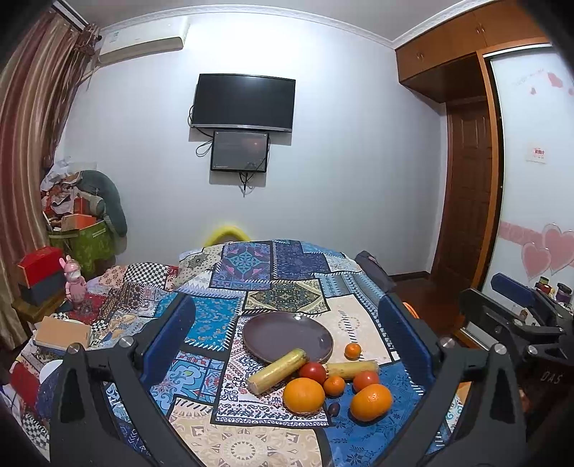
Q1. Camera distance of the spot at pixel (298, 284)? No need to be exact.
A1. Approximately 29in.

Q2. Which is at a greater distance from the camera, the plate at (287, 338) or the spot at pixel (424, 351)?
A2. The plate at (287, 338).

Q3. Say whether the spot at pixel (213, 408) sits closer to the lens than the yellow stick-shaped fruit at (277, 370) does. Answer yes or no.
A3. Yes.

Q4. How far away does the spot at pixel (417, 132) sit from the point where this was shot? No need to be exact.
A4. Approximately 69in.

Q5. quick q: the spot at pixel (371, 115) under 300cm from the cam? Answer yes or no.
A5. Yes.

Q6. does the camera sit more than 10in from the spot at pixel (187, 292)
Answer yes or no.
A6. Yes.

